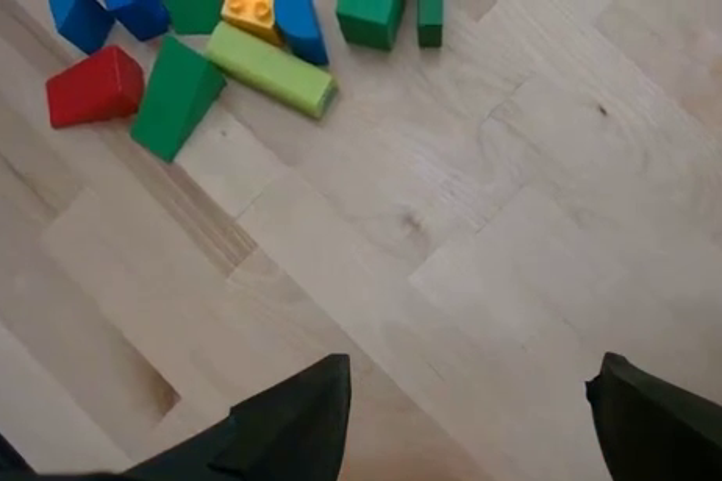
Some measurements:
Query: Is it wrong to say that the red block at (97,91) sits right of the long green block at (280,75) from the camera's point of view?
Result: Yes
Query: If the long blue block at (86,24) and the long green block at (280,75) were both pushed leftward across the camera's view, which of the long blue block at (86,24) or the long green block at (280,75) would be in the lead?
Result: The long blue block
